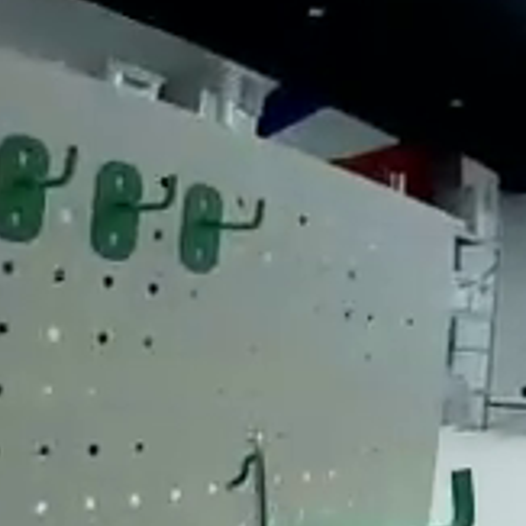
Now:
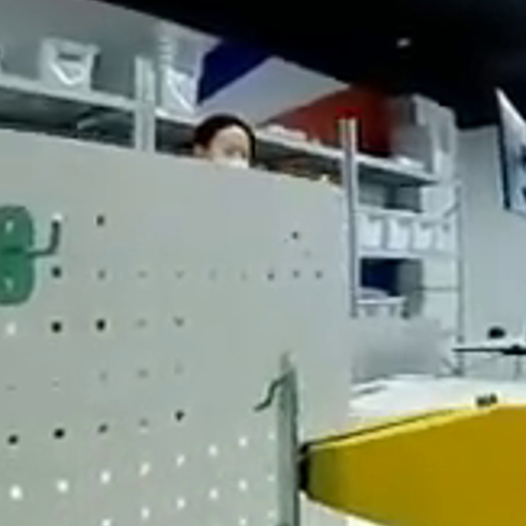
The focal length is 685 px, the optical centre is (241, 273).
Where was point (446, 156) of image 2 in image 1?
[489, 218]
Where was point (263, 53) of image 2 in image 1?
[319, 101]
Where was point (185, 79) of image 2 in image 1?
[246, 117]
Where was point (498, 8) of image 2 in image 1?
out of view
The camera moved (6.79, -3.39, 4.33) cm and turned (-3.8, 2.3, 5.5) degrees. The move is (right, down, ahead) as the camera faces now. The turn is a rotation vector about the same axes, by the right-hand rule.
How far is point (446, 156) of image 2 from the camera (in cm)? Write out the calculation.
Same point in image 1: (489, 218)
Lens distortion: too large to triangulate
Estimated depth: about 515.1 cm
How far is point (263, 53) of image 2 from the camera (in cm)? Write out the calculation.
Same point in image 1: (319, 101)
Lens distortion: too large to triangulate
Estimated depth: about 431.8 cm
